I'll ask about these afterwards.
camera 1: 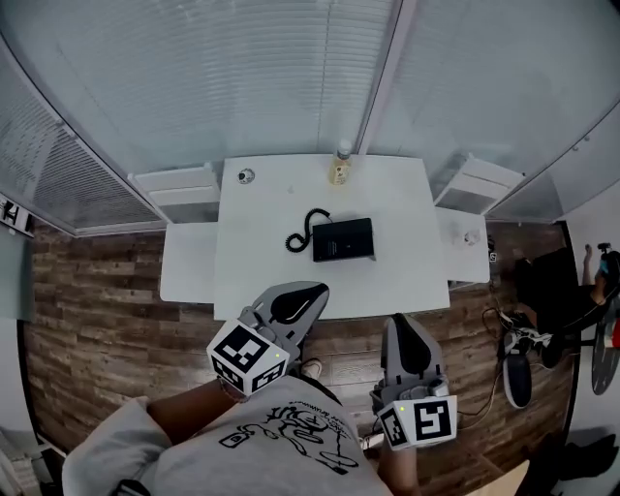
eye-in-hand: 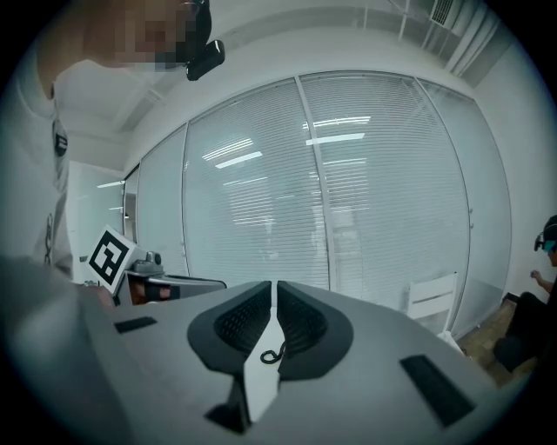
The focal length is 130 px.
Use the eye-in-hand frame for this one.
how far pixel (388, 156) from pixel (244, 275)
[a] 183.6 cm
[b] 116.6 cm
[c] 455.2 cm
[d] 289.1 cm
b
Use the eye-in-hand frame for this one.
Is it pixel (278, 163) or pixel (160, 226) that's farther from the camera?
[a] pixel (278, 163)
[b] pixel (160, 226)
b
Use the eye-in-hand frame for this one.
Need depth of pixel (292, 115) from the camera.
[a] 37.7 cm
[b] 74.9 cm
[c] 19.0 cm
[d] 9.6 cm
b
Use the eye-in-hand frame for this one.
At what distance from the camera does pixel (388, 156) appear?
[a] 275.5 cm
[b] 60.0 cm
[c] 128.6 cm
b
